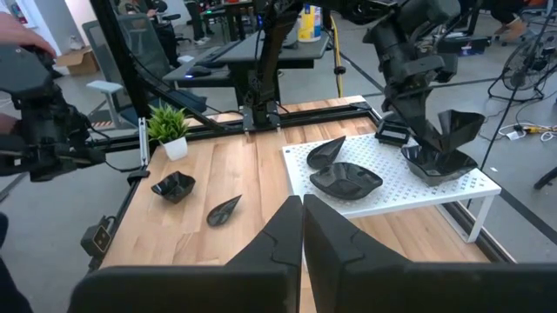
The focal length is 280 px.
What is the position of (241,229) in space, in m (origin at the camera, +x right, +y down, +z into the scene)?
(-0.072, 0.151, 0.598)

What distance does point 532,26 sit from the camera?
3.591 m

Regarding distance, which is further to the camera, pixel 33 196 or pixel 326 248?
pixel 33 196

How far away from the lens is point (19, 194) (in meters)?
2.185

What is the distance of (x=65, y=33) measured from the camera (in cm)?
479.0

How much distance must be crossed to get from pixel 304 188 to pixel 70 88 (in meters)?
4.900

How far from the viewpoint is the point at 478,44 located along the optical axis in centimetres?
376.7

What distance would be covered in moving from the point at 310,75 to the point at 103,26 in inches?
125.12

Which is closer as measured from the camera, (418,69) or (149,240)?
(418,69)

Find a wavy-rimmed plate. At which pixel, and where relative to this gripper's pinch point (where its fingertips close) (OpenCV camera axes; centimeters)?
(454, 129), offset (26.8, -6.2, 32.9)

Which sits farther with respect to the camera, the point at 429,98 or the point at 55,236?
the point at 429,98

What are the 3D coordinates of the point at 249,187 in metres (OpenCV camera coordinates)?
(-0.066, 0.074, 0.708)

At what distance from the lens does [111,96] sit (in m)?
1.784

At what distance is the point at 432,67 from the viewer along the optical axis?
1.308ft

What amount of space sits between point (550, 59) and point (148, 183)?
11.427 feet

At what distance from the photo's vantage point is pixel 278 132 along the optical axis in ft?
3.041

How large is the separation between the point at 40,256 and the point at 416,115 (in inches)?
82.94

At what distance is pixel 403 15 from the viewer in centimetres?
43.7
